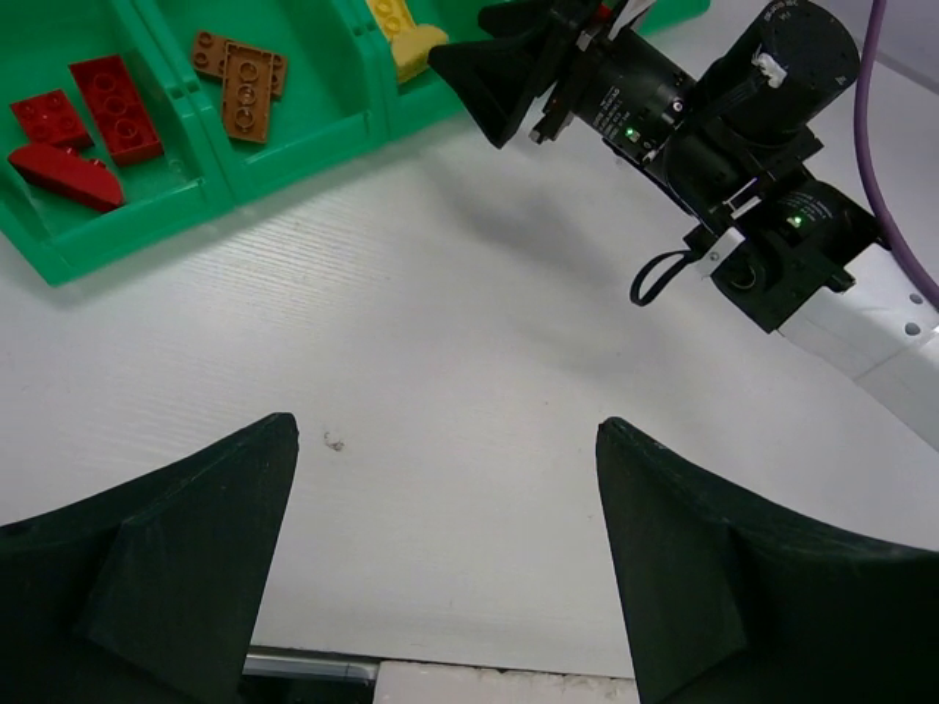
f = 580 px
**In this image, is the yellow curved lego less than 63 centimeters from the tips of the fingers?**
yes

